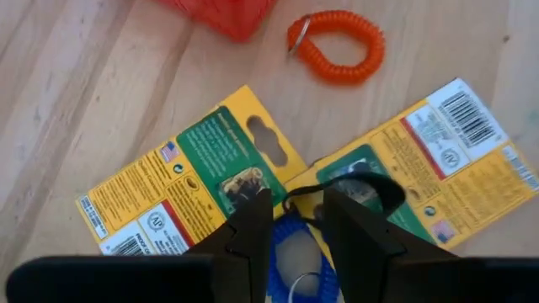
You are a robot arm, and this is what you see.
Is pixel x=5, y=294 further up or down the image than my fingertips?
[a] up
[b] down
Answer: [b] down
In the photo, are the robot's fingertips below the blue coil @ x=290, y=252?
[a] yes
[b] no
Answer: [b] no
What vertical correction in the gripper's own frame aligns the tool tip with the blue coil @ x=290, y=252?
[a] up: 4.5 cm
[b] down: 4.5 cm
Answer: [b] down: 4.5 cm
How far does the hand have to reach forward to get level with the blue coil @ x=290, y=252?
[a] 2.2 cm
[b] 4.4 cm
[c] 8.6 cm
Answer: [a] 2.2 cm
